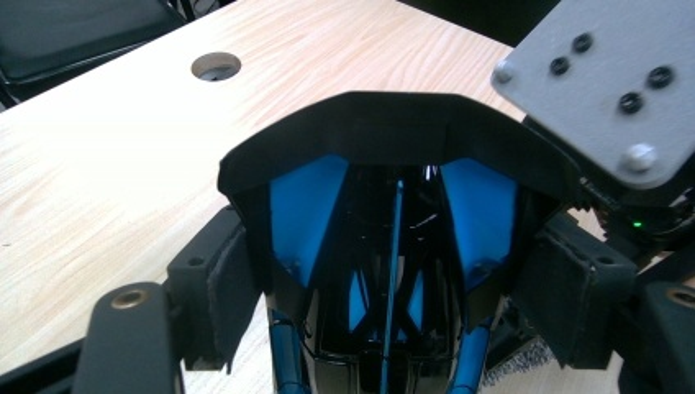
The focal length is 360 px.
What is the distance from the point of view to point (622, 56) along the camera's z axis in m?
0.091

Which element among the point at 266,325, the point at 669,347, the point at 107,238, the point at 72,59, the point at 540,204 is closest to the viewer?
the point at 669,347

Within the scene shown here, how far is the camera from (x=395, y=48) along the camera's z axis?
399 millimetres

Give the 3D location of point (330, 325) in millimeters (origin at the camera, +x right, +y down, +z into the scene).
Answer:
(-4, 30, 84)

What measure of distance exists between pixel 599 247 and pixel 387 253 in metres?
0.040

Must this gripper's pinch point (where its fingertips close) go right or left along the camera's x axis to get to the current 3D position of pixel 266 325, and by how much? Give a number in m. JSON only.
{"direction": "left", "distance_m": 0.059}

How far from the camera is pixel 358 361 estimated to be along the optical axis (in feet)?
0.275

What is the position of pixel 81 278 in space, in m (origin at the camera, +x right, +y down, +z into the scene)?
(-0.171, 0.052, 0.226)

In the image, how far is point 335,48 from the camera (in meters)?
0.391

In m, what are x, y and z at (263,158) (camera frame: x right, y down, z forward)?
(-0.018, -0.008, 0.075)

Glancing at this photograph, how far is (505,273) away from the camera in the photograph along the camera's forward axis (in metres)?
0.078

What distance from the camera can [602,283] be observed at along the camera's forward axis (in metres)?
0.057

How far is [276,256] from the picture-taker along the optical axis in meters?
0.082

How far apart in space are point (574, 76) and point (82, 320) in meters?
0.271

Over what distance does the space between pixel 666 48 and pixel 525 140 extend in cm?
5.7

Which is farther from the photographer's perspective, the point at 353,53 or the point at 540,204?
the point at 353,53

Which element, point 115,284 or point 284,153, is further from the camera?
point 115,284

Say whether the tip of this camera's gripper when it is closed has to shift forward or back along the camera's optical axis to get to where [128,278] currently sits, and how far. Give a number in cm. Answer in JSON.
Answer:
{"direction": "forward", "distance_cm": 11.5}

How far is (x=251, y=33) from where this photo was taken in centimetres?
39.6

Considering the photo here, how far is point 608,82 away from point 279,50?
1.140ft

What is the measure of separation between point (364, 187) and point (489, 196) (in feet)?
0.087

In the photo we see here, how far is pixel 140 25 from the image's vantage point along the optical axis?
2.726 feet

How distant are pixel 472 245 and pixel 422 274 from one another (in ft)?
0.044

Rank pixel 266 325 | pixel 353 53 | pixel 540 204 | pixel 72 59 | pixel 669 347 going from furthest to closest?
1. pixel 72 59
2. pixel 353 53
3. pixel 266 325
4. pixel 540 204
5. pixel 669 347

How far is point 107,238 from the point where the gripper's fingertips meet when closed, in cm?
21.9

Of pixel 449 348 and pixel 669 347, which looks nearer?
pixel 669 347

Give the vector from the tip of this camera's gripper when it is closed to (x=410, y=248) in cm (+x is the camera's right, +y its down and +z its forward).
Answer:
(0.5, 0.4, -3.3)
